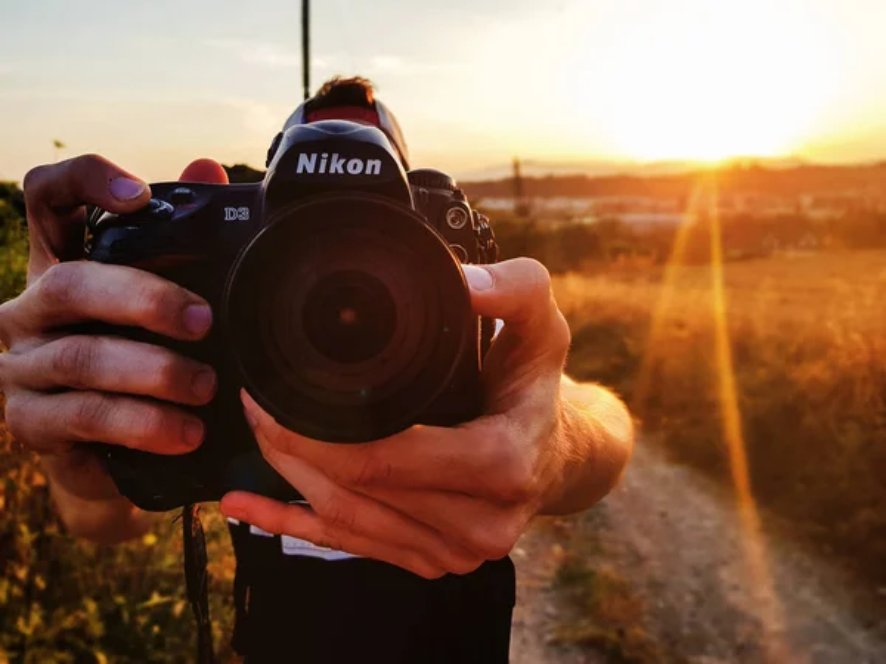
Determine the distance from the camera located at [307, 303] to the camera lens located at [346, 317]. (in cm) 1.6 centimetres or so.
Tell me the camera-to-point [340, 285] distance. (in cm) It's 43.0 centimetres away.
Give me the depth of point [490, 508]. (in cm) 44.1 centimetres.
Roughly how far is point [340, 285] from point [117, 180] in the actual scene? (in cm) About 11.9 centimetres apart.
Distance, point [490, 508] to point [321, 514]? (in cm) Roughly 6.6 centimetres in a straight line.
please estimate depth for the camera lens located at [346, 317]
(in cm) The depth is 42.8 centimetres.
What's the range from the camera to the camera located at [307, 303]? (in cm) It's 42.7 centimetres away.
